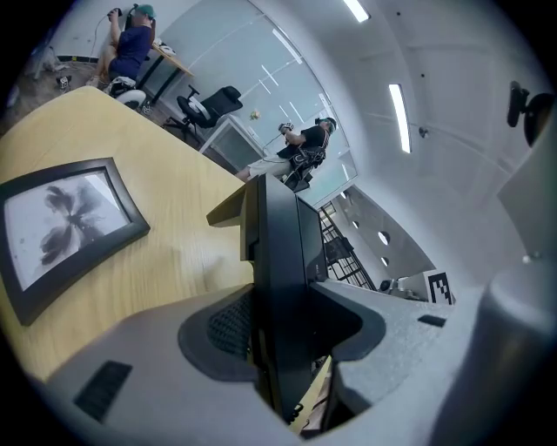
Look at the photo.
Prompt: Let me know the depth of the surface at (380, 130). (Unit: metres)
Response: 2.16m

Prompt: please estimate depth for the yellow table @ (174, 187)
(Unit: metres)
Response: 0.18m

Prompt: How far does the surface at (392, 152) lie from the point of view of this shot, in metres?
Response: 2.33m

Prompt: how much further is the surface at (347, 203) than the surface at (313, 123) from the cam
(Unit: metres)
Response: 3.04m

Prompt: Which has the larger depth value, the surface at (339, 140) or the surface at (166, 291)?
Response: the surface at (339, 140)

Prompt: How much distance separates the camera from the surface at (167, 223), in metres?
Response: 0.14m

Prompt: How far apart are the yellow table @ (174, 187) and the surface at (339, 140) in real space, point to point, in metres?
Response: 3.34m

